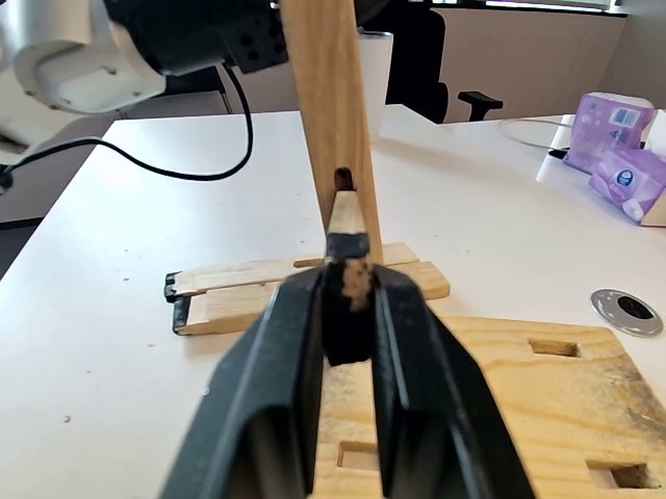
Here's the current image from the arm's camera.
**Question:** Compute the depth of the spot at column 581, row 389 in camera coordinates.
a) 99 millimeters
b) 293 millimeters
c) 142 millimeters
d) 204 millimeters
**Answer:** d

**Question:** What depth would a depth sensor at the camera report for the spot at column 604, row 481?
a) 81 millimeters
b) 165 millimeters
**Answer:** b

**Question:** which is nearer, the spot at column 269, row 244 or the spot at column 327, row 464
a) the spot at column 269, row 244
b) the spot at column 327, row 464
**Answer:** b

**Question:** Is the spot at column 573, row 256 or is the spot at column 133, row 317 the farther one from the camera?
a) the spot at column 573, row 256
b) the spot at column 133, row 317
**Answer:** a

